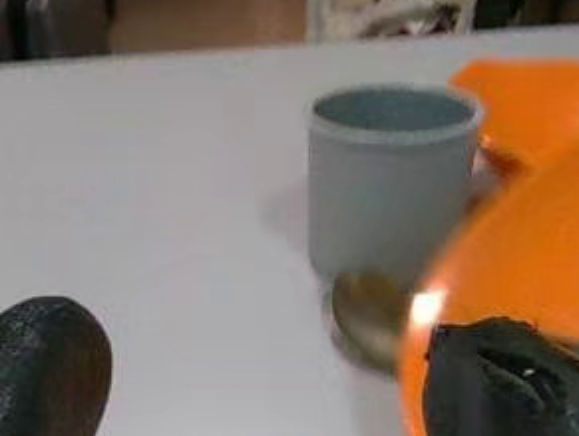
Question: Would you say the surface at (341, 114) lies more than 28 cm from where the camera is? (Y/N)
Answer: Y

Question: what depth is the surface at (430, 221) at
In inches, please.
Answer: 15.8

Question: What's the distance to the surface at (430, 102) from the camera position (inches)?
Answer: 16.8

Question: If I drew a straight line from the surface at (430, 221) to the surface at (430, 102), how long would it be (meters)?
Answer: 0.065

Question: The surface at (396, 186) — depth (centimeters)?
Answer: 38.8

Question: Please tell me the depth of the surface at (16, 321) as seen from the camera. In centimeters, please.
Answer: 8.7

